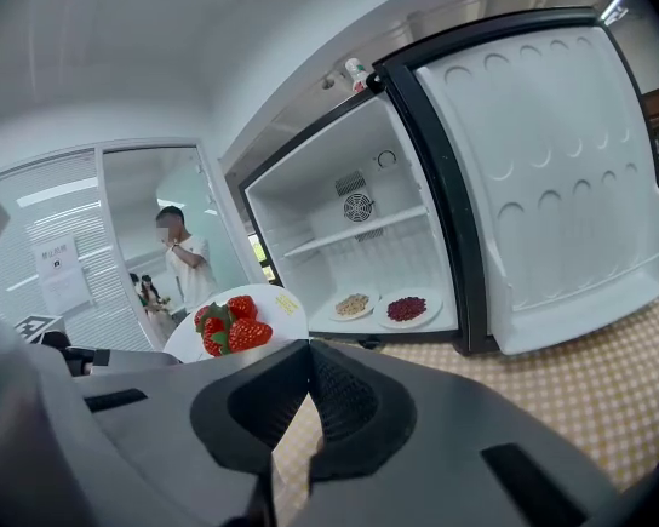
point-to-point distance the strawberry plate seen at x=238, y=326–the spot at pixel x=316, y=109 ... 3613 mm
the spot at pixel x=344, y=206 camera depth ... 522 mm
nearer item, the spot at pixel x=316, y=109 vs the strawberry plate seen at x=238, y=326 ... the strawberry plate seen at x=238, y=326
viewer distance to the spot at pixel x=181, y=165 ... 1260 mm
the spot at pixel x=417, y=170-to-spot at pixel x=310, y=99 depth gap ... 2015 mm
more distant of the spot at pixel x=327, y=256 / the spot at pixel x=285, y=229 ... the spot at pixel x=327, y=256
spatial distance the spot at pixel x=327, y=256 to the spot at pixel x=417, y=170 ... 425 mm
